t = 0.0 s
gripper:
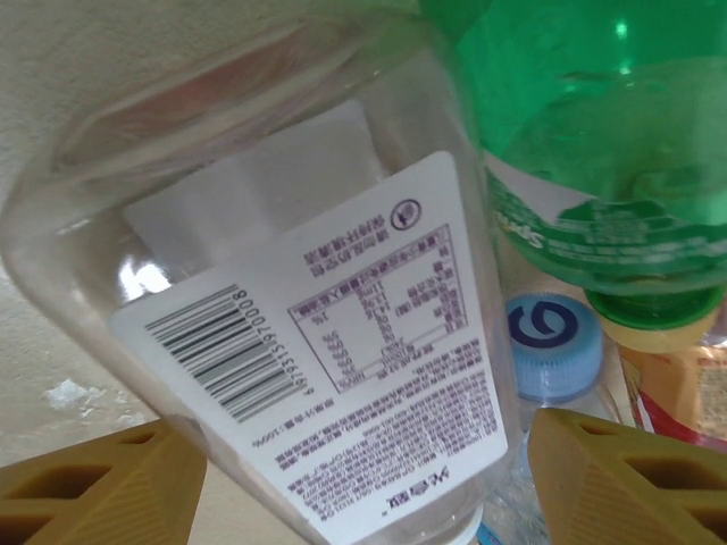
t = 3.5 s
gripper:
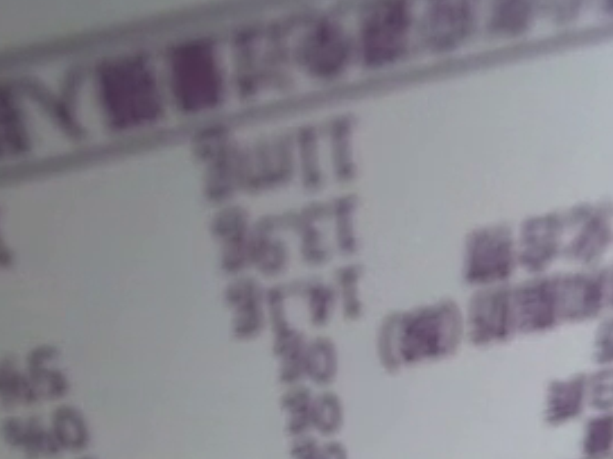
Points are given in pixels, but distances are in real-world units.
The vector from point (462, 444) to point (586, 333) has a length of 8mm.
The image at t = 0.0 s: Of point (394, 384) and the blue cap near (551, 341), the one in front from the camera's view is point (394, 384).
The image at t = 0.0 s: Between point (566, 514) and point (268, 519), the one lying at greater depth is point (268, 519).
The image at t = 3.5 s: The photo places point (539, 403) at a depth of 43mm.
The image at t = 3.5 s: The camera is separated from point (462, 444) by 43mm.
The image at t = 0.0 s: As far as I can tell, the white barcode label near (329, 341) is 74mm from the camera.
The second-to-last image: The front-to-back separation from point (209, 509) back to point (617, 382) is 36mm.
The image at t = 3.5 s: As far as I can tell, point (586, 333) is 42mm from the camera.
